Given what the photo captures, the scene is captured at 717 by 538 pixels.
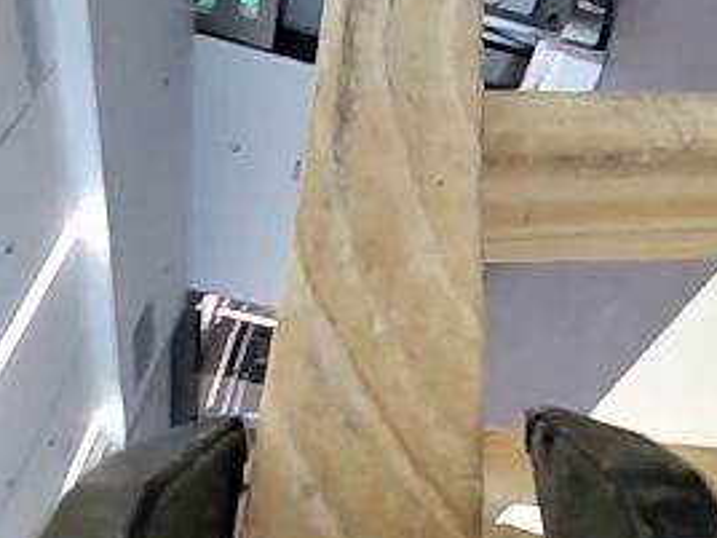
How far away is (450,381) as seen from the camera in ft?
0.31

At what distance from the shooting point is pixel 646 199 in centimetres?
14.2

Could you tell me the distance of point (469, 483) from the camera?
88 mm

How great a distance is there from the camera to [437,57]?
0.13 m

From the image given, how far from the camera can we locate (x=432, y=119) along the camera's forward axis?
0.12 metres

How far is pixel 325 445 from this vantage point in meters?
0.09

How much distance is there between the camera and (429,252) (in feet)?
0.34

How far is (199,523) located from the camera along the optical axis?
7.9 centimetres
